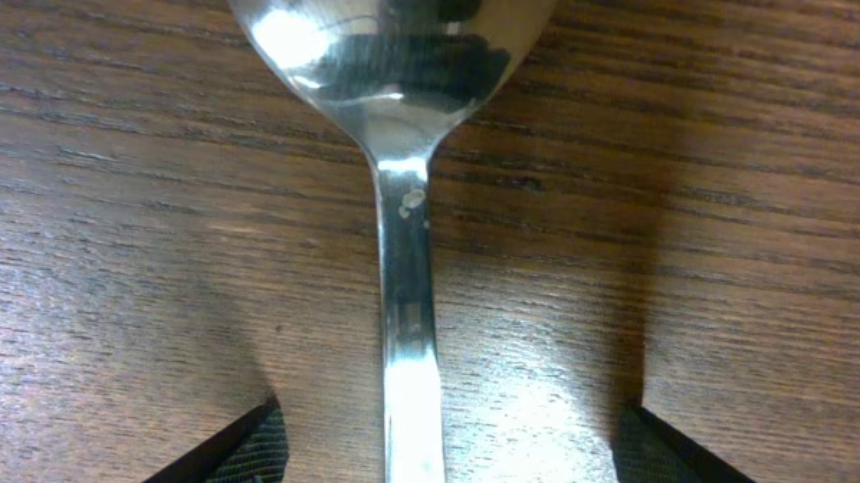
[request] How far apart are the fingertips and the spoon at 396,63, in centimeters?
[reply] 7.0 cm
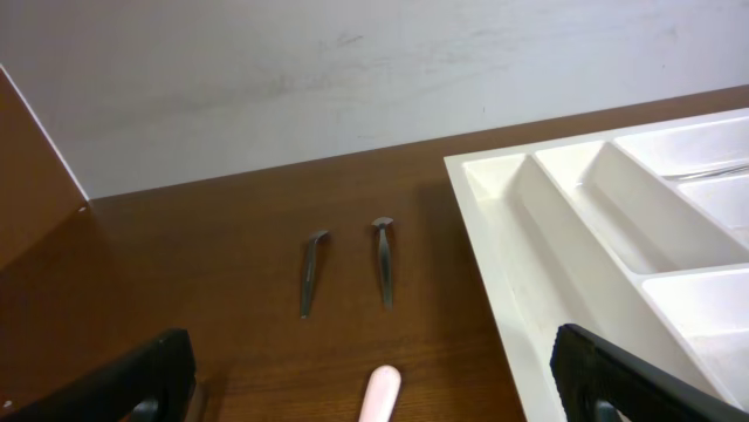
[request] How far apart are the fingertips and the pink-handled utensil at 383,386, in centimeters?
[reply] 18.2 cm
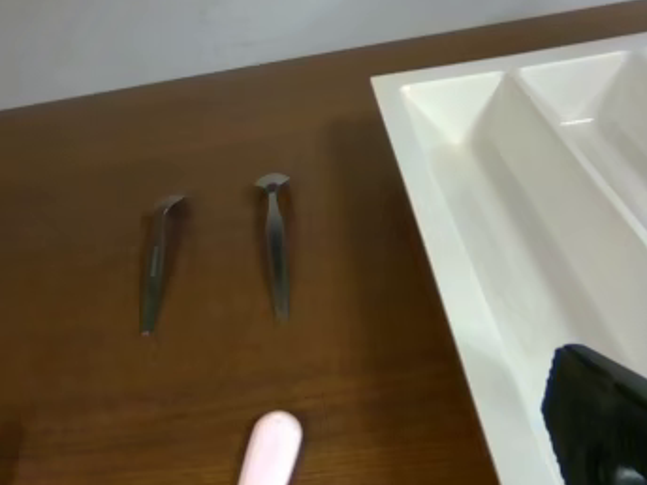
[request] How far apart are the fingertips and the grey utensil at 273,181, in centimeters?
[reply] 33.7 cm
